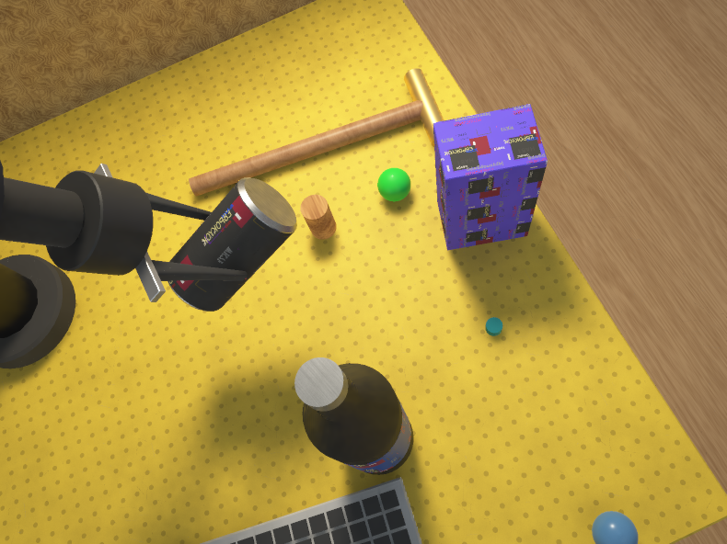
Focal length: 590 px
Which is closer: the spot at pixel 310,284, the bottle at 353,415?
the bottle at 353,415

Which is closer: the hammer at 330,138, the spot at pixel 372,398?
the spot at pixel 372,398

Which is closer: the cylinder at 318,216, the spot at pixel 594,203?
the cylinder at 318,216

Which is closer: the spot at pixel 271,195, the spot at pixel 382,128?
the spot at pixel 271,195

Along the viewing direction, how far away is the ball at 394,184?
69.9 centimeters

